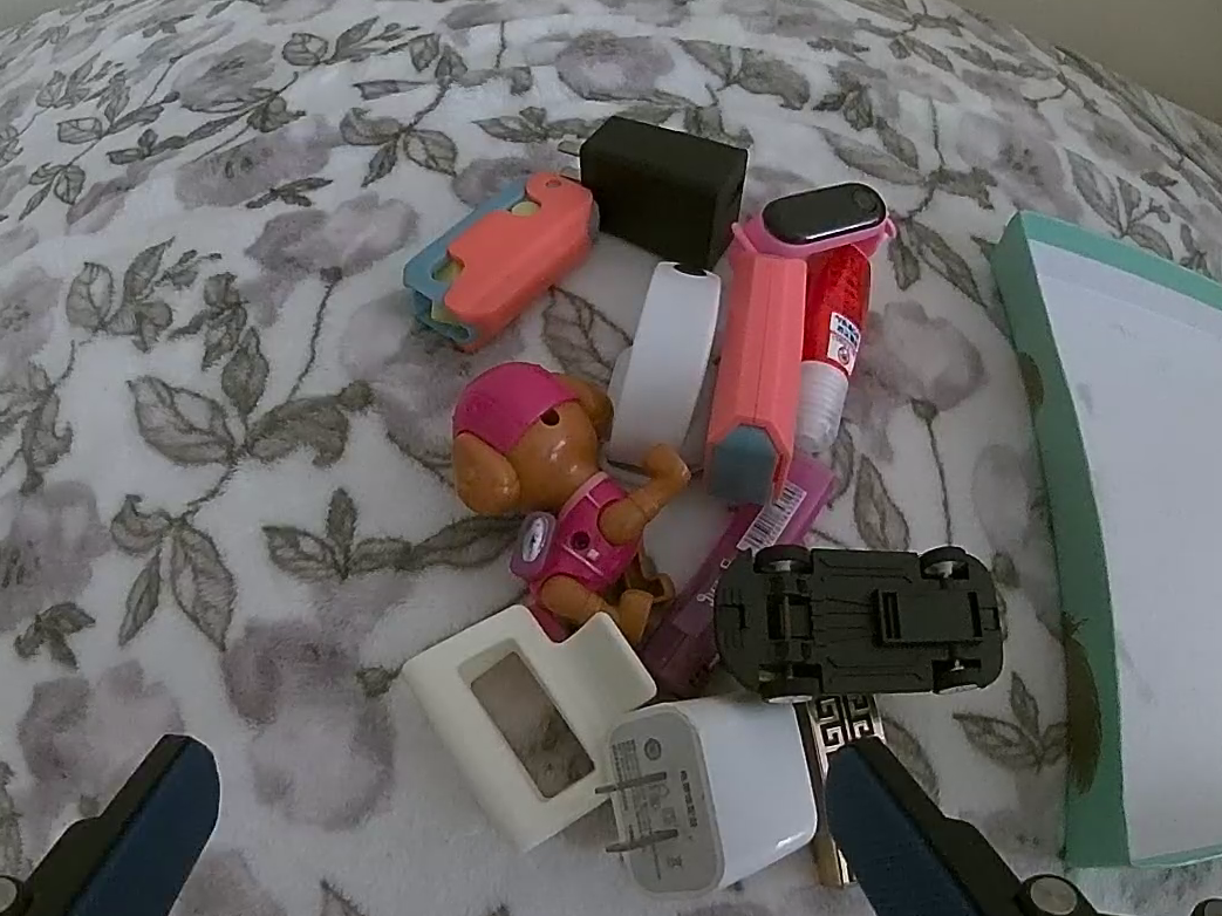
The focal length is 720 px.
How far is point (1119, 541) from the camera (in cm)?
18.1
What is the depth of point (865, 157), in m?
0.247
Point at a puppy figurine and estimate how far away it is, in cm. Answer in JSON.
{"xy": [530, 432], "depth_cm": 17.3}
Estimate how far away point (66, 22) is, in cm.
40.1
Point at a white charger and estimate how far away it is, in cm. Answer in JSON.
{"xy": [711, 786], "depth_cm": 13.8}
